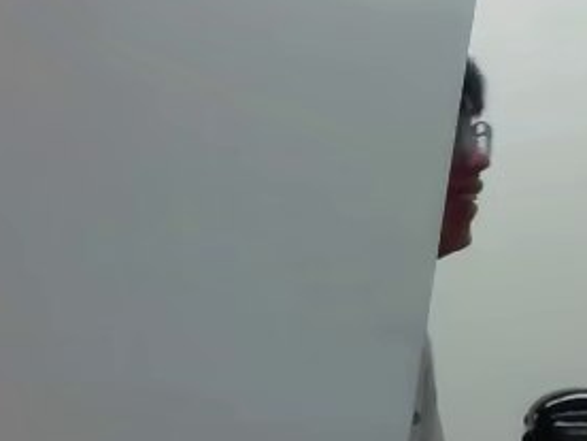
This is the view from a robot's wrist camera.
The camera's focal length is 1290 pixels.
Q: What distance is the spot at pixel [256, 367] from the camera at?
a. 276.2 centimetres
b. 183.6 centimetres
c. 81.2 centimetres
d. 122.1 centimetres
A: c.
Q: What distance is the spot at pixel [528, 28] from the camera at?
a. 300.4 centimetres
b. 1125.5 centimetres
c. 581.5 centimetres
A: a.
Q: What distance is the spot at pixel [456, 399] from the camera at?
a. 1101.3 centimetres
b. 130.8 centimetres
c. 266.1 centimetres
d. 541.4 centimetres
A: c.
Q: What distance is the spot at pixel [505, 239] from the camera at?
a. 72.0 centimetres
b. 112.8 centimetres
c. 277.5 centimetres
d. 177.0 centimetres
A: c.
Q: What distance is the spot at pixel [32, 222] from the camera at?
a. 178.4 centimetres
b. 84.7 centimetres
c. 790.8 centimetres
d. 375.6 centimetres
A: b.
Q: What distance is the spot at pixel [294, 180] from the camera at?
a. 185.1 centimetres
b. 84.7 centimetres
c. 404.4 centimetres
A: b.
